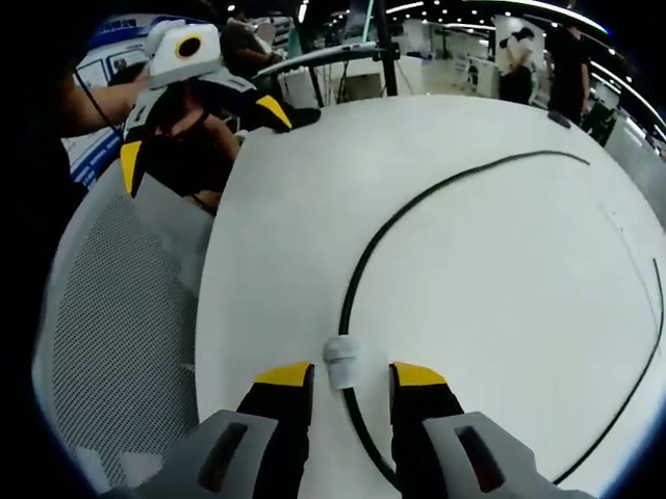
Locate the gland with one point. (340, 360)
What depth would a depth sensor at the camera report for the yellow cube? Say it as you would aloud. not in frame
